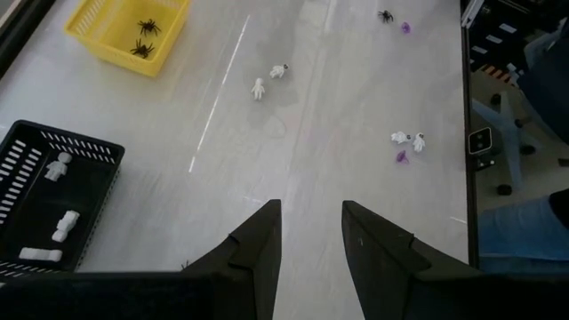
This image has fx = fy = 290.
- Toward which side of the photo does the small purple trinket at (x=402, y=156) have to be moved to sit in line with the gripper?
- Left
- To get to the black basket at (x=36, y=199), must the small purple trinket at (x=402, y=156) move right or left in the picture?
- Left
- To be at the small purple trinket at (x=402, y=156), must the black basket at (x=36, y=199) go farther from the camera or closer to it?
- Farther
